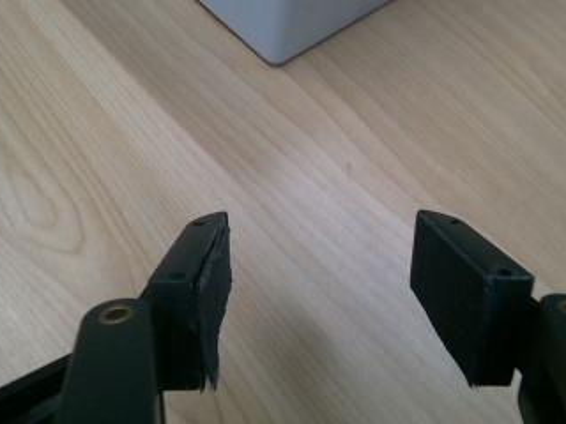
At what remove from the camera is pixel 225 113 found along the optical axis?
168mm

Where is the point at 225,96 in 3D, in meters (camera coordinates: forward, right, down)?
(0.172, -0.026, -0.052)

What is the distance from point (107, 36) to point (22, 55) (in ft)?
0.12

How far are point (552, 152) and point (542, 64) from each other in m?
0.06

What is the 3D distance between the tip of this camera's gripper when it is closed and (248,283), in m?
0.04

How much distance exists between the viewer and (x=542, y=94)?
203mm

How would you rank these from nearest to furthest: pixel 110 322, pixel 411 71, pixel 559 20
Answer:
pixel 110 322 < pixel 411 71 < pixel 559 20

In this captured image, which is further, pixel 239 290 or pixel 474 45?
pixel 474 45

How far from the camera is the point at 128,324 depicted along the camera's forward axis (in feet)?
0.20

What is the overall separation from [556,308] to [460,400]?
8.9cm

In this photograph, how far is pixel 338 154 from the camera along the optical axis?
0.17m

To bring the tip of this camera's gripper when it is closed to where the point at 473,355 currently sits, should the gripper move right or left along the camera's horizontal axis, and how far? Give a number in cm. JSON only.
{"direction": "right", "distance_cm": 2.5}

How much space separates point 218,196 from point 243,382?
0.224 ft

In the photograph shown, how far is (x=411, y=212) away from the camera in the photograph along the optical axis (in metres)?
0.16

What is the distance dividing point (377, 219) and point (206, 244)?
94 millimetres

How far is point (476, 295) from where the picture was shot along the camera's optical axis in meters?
0.07

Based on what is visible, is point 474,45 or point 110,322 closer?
point 110,322

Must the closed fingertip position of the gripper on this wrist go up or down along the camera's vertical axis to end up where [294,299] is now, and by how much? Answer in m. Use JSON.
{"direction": "down", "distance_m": 0.026}

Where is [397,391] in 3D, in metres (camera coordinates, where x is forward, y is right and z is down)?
(0.133, 0.040, 0.063)

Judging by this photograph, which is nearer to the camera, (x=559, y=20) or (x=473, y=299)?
(x=473, y=299)

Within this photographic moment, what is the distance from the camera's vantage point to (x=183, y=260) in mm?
76

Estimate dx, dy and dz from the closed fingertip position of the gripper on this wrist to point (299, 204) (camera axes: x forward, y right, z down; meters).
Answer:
(0.044, -0.004, -0.010)

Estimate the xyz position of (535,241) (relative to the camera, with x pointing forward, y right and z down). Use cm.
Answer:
(16.5, 11.1, 1.3)

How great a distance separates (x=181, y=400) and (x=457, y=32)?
0.23m

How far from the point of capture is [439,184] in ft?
0.56

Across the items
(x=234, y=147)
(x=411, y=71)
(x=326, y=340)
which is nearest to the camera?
(x=326, y=340)

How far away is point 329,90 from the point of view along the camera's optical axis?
0.597 feet
